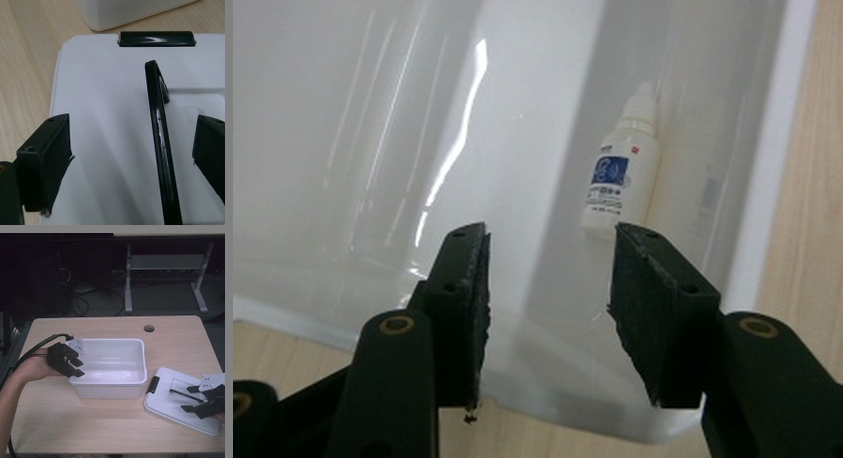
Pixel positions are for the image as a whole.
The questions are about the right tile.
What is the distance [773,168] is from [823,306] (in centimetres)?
15.5

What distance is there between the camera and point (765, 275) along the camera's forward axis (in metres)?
0.228

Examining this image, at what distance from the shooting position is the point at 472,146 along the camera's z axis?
243mm

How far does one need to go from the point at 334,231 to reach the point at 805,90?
10.93 inches

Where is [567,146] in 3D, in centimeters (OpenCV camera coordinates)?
(1.7, -4.8, 24.1)

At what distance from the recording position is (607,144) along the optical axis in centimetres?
23.6

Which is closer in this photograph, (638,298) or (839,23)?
(638,298)

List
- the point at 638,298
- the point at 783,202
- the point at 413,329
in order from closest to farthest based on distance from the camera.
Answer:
the point at 413,329
the point at 638,298
the point at 783,202

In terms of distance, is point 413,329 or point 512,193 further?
point 512,193

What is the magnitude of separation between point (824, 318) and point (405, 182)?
0.242 meters

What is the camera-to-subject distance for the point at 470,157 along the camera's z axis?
242 millimetres

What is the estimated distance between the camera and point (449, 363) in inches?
3.02

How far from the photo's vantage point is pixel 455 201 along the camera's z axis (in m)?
0.239

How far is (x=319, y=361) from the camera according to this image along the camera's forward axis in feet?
0.757

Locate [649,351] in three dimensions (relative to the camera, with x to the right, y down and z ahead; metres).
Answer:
(0.022, 0.025, 0.084)

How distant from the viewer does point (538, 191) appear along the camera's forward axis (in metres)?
0.238

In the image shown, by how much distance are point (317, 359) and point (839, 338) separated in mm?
285
